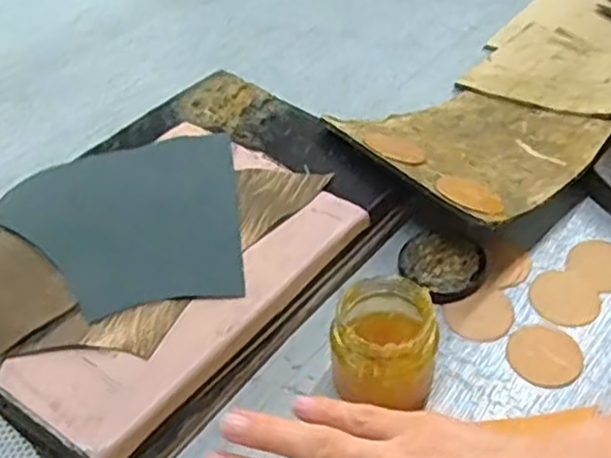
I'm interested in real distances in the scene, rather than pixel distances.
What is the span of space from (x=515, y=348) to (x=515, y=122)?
8.06 inches

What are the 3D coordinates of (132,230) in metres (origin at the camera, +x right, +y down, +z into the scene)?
(-0.111, 0.001, 0.470)

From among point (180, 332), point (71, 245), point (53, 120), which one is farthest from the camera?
point (53, 120)

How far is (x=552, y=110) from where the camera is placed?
56.5cm

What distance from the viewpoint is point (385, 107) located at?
24.73 inches

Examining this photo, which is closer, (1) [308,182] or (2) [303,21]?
(1) [308,182]

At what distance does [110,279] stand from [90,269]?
0.62 inches

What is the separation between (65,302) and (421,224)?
0.784 feet

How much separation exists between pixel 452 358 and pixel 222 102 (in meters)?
0.266

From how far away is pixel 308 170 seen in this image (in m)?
0.504

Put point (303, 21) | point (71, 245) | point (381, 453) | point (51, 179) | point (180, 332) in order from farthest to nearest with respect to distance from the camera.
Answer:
point (303, 21)
point (51, 179)
point (71, 245)
point (180, 332)
point (381, 453)

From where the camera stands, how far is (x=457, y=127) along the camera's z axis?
0.564m

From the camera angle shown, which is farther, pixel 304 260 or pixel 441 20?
pixel 441 20

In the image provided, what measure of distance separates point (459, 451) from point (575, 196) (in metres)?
0.278

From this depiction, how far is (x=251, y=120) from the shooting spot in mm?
548

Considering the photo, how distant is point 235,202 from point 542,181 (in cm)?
21.1

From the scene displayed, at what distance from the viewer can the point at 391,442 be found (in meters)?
0.327

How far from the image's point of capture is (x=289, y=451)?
13.33 inches

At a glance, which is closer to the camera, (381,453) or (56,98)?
(381,453)

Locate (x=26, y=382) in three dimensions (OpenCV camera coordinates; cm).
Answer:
(-15.0, 8.3, 39.8)

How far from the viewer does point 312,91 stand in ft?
2.115

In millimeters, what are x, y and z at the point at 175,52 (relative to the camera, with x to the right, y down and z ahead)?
(-124, -169, 706)

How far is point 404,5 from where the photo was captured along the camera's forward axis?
751 mm
